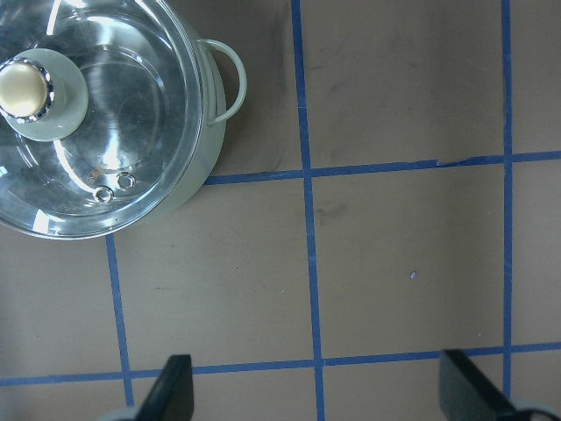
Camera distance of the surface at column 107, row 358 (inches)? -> About 20.3 in
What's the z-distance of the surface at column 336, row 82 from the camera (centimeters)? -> About 46.7 cm
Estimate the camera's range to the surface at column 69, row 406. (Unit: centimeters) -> About 52.4 cm
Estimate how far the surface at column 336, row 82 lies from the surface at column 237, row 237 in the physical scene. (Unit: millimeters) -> About 216 mm
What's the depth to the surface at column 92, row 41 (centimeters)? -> About 36.5 cm
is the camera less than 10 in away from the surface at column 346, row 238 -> No
